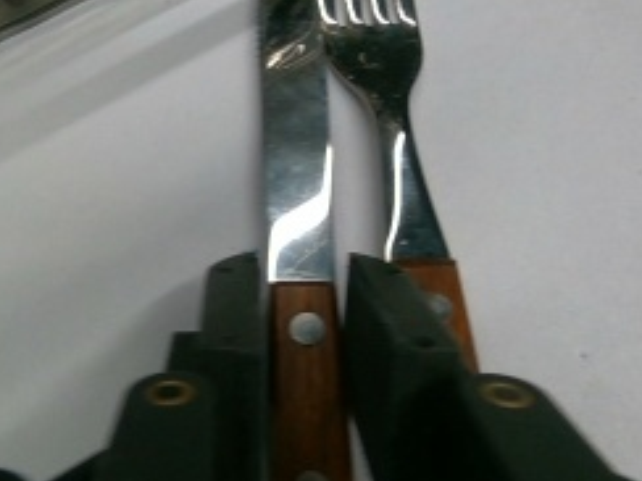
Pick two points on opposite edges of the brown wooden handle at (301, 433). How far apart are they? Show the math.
Actual span ≈ 1.0 cm
Endpoints: (274, 433), (345, 433)
Apparent span = 345 - 274 = 71 px
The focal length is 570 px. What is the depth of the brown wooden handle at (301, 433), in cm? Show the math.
Distance from the camera = focal length × actual span / apparent span = 570 × 1.0 / 71 = 8.0 cm
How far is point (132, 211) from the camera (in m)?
0.122
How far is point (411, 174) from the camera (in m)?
0.123
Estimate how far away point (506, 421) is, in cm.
6.2
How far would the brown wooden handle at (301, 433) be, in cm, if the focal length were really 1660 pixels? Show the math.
Distance from the camera = focal length × actual span / apparent span = 1660 × 1.0 / 71 = 23.4 cm
